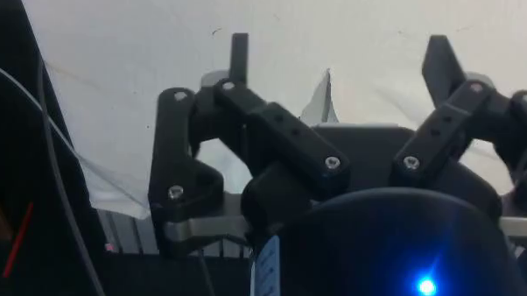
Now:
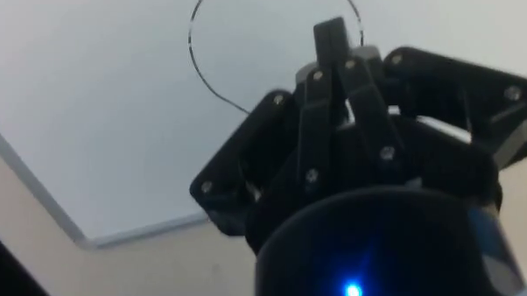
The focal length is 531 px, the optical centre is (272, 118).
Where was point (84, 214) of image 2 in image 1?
out of view
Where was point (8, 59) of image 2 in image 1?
out of view
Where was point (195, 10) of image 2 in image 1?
out of view
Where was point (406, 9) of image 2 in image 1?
out of view
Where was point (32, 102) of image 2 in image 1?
out of view
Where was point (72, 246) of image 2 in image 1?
out of view
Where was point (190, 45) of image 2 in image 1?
out of view
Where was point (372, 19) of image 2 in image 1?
out of view
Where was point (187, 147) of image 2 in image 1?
out of view
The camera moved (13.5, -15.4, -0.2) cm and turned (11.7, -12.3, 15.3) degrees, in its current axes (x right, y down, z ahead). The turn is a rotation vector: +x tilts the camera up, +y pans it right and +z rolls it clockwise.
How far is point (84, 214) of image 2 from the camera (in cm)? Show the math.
In image 1: out of view, so can't triangulate
Depth by eye ≈ 60.1 cm
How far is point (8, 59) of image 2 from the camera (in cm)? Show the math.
In image 1: out of view, so can't triangulate
Depth by eye ≈ 48.5 cm
